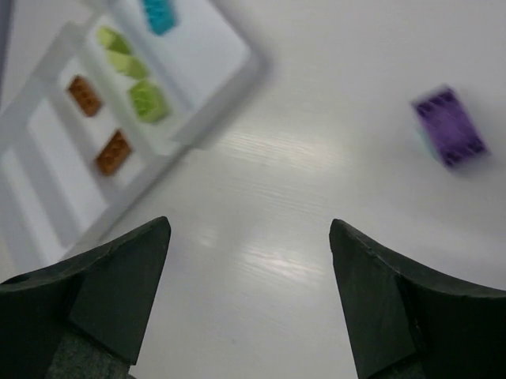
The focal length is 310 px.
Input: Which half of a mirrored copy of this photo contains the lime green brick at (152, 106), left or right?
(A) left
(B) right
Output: (B)
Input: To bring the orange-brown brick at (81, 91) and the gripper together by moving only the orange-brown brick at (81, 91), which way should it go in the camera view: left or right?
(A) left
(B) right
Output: (B)
